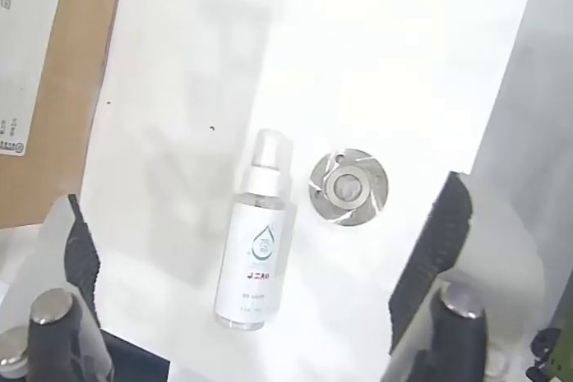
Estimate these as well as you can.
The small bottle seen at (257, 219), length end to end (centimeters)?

I'd put the small bottle seen at (257, 219) at 14.3 cm.

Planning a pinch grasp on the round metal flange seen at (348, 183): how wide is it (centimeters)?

The round metal flange seen at (348, 183): about 5.7 cm.

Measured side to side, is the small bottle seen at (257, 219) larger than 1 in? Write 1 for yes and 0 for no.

1

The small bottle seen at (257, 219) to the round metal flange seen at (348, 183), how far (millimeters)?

Around 75 mm, point to point.

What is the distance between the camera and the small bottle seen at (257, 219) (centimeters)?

Roughly 27.1 cm.

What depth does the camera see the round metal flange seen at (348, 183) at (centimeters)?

Close to 29.2 cm.

